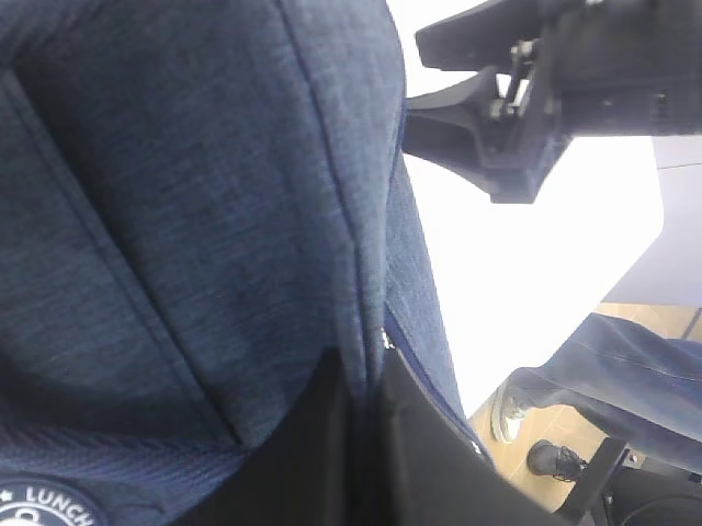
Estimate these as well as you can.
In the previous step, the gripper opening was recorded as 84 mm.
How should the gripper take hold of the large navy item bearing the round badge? It should pinch a fold or edge of the soft material gently and lift slowly, so that any contents are not disturbed.
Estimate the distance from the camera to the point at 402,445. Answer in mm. 80 mm.
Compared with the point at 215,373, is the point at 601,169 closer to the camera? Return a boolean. False
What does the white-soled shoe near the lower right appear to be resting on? It appears to be resting on a light brown tiled floor.
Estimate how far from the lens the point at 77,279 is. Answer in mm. 119 mm.
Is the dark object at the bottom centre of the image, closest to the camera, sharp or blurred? Blurred
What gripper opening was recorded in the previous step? 84 mm
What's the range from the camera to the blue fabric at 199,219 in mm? 118 mm.
